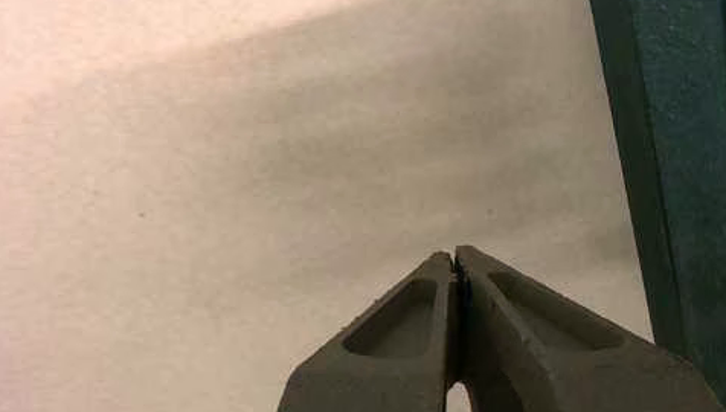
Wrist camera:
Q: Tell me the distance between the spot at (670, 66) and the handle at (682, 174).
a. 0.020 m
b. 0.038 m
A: a. 0.020 m
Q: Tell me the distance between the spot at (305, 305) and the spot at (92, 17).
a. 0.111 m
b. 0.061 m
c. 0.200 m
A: a. 0.111 m
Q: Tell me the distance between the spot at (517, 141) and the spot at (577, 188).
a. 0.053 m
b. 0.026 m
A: b. 0.026 m
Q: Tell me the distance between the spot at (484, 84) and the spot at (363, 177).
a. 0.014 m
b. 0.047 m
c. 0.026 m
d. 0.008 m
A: b. 0.047 m
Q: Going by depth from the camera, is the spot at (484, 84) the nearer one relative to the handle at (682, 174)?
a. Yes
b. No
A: b. No
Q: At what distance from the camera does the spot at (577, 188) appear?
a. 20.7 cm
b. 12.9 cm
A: a. 20.7 cm
